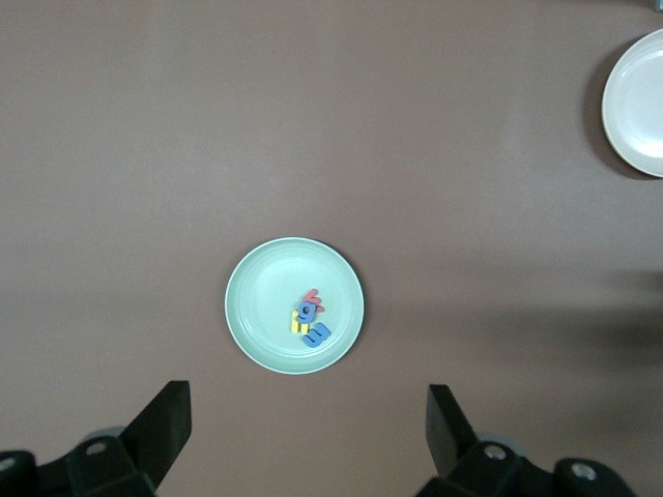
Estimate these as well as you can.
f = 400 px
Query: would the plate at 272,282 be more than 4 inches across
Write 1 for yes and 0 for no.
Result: 1
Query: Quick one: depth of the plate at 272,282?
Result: 595 millimeters
